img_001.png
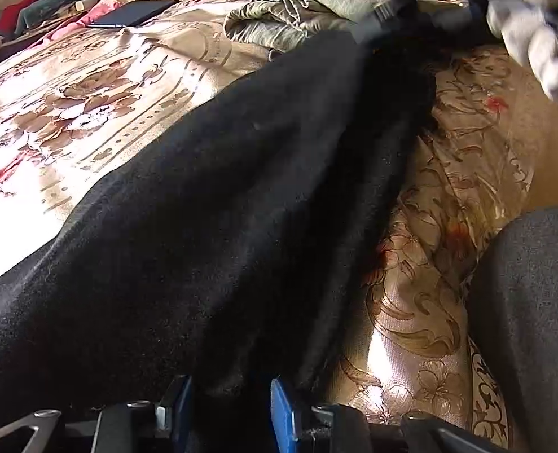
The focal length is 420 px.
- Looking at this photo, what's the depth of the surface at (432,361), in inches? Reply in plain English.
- Close to 6.4 inches.
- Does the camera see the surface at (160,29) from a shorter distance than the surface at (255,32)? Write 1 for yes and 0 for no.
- 0
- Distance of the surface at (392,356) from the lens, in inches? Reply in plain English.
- Roughly 6.5 inches from the viewpoint.
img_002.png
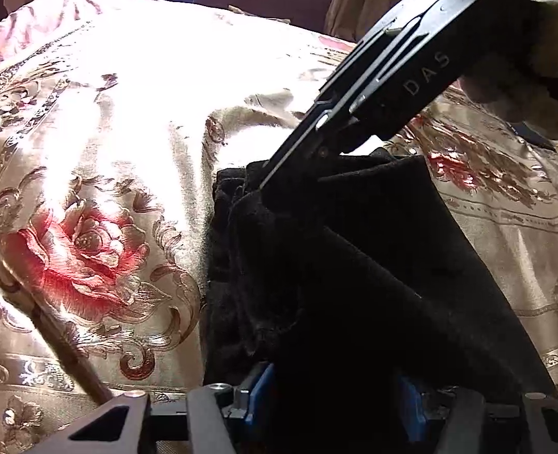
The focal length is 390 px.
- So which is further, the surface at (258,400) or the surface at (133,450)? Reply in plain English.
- The farther one is the surface at (258,400).
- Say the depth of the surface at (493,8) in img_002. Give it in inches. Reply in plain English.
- I'd estimate 4.1 inches.
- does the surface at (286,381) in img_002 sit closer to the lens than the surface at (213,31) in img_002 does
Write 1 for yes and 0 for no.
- 1
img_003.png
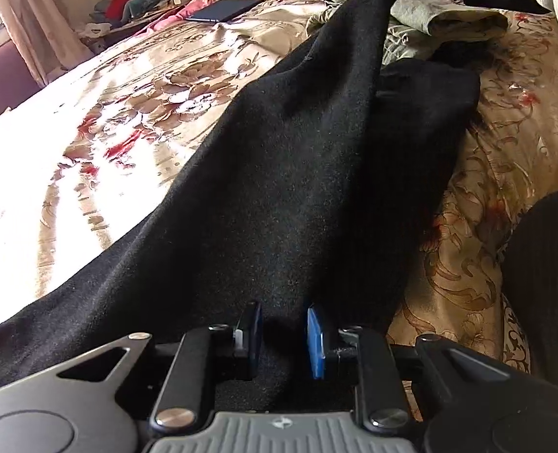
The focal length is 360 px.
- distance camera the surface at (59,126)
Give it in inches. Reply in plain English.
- Roughly 20.8 inches from the viewpoint.
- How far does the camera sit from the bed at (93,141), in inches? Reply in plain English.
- 16.5 inches, roughly.
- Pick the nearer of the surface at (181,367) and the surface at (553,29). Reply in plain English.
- The surface at (181,367) is closer.
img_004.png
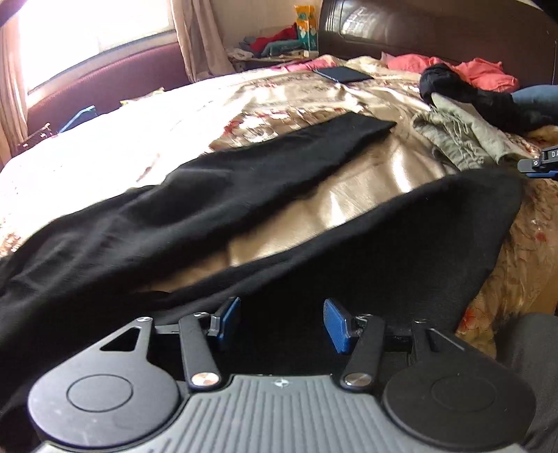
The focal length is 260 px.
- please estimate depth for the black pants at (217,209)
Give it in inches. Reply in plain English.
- Looks like 10.3 inches.
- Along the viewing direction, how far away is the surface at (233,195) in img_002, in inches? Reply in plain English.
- The camera is 9.5 inches from the surface at (233,195) in img_002.
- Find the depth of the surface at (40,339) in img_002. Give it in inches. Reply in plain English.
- About 6.7 inches.
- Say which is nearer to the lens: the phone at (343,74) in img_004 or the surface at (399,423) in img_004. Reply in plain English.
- The surface at (399,423) in img_004 is the nearer one.
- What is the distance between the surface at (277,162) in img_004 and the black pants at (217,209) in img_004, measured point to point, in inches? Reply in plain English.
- Close to 4.8 inches.
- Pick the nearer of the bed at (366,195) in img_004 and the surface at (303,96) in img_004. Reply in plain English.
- The nearer one is the bed at (366,195) in img_004.
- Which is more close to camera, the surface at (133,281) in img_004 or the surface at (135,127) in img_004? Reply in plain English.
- It's the surface at (133,281) in img_004.
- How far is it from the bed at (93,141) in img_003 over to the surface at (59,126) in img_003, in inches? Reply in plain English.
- Somewhere around 7.3 inches.
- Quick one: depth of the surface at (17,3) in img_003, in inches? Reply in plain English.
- About 51.6 inches.
